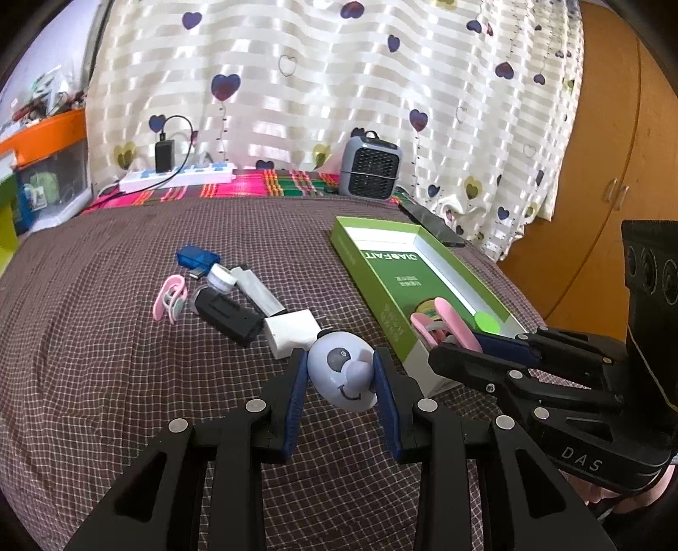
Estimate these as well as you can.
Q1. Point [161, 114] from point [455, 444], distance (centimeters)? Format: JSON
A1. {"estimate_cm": 68.7}

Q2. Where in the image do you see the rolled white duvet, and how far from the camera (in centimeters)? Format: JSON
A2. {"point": null, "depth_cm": null}

